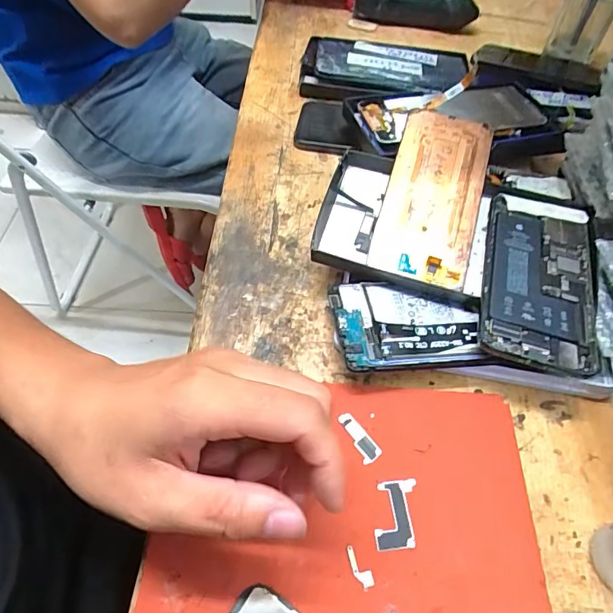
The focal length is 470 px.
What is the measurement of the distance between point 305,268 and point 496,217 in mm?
144

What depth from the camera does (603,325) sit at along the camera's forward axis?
0.999 ft

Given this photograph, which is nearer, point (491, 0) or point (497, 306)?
point (497, 306)

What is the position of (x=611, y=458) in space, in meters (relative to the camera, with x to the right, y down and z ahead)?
(0.183, 0.091, 0.280)

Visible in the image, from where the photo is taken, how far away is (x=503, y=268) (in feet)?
1.014

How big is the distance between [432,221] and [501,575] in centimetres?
22.4

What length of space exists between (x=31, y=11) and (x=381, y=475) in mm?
630

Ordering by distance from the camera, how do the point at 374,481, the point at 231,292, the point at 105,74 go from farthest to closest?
the point at 105,74, the point at 231,292, the point at 374,481

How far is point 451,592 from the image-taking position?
23.7 cm

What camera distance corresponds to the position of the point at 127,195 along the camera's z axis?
821mm

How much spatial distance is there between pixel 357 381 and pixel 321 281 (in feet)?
0.278

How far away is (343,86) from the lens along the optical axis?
46.4cm

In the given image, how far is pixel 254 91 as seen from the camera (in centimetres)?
48.5

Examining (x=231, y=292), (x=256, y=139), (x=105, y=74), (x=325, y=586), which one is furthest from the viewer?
(x=105, y=74)

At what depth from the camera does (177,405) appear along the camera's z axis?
0.189 metres

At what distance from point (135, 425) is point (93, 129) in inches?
26.92

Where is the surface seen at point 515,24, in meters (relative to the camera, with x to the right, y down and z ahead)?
(0.231, -0.312, 0.518)

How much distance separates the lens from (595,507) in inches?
10.43

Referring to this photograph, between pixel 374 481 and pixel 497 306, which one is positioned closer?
pixel 374 481

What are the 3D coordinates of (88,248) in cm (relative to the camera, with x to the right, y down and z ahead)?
(-58.0, -15.4, 124.4)

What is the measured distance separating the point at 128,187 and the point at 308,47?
446mm

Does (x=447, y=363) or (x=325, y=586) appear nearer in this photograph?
(x=325, y=586)

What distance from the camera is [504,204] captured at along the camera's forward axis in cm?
34.6
